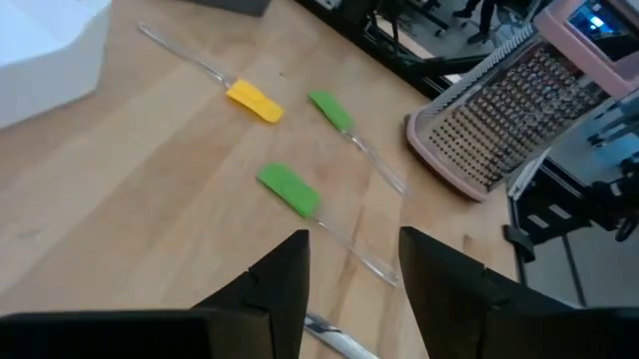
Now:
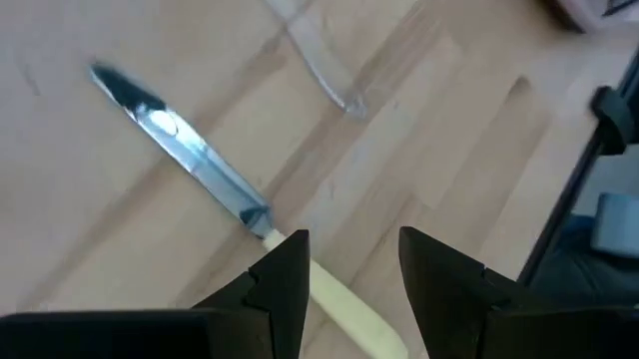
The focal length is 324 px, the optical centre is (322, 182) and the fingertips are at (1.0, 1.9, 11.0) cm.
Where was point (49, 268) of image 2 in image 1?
out of view
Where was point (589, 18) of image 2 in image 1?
[479, 196]
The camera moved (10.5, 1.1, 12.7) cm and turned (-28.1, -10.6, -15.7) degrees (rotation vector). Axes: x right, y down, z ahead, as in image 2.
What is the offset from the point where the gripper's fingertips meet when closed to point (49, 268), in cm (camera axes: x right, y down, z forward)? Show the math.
Same point in image 1: out of view, so can't triangulate
Estimated depth ≈ 13.1 cm
Right of the camera ≈ -11.2 cm
Down from the camera ≈ 3.5 cm
Offset = (right, down, depth) - fingertips = (-11.2, 3.5, 13.1) - (1.0, 1.9, 11.0) = (-12.2, 1.6, 2.1) cm
If I closed now, would that point be between the fingertips? no
